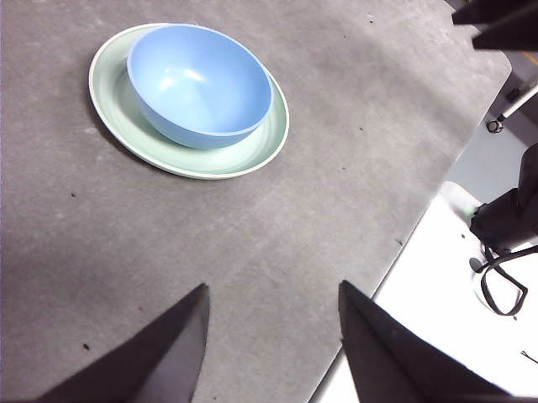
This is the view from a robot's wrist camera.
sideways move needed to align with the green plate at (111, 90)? 159 millimeters to the left
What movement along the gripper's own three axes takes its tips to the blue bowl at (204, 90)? 80 millimeters to the left, 39 millimeters up, 337 millimeters forward
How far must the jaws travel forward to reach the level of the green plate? 278 millimeters
